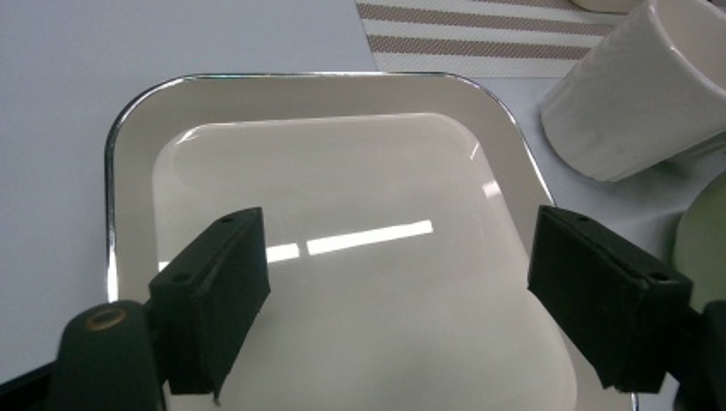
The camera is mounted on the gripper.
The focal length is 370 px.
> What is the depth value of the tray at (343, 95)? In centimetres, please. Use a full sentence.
The range from the camera to the tray at (343, 95) is 14.8 cm.
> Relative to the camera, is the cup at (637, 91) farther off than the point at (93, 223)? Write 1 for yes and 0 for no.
1
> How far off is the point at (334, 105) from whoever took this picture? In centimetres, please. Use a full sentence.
The distance between the lens and the point at (334, 105) is 15.0 cm.
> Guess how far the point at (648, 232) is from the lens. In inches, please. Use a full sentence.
The point at (648, 232) lies at roughly 7.5 in from the camera.
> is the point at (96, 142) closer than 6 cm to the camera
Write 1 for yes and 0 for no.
0
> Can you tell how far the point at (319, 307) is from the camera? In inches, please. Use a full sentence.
The point at (319, 307) is at a depth of 5.0 in.
